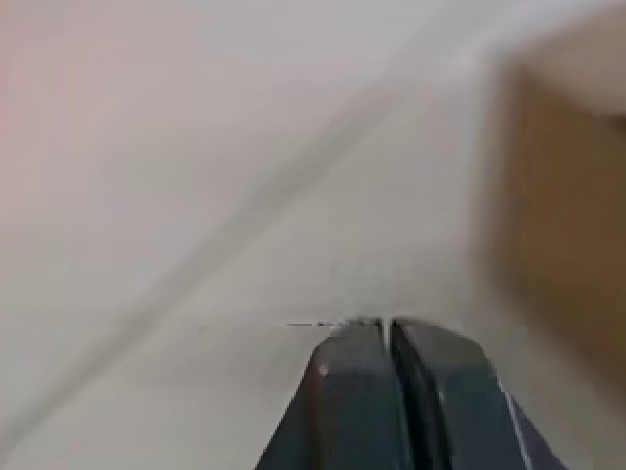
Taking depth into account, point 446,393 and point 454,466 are 0.8 cm apart.
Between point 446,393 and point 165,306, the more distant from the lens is point 165,306.
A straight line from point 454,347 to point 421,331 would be 0.4 cm long.
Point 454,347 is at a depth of 7.7 cm.
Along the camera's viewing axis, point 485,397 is 7.0 cm out.
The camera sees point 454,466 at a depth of 6.3 cm.
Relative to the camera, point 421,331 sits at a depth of 8.1 cm.
